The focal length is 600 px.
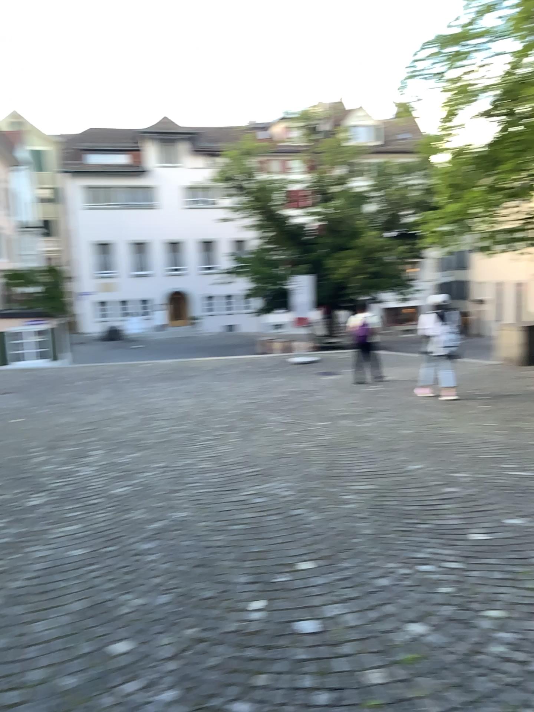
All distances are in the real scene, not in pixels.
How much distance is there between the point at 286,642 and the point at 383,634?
1.29 ft

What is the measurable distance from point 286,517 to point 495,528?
127cm

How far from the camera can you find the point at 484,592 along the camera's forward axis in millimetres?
2707

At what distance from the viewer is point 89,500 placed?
447cm

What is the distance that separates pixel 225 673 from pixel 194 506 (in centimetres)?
203

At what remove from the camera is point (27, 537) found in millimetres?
3754

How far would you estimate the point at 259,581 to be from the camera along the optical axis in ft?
9.63

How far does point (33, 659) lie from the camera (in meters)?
2.36

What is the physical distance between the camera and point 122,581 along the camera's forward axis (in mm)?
3023

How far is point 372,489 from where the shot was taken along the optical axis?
438cm

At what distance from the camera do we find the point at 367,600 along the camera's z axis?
8.79 feet

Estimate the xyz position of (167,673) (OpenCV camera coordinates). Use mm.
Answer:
(-369, 1210, 2219)

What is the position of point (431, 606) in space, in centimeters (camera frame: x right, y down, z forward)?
(72, 112, 260)

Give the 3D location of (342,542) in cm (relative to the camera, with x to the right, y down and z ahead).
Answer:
(43, 111, 339)

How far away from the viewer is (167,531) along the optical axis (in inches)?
147
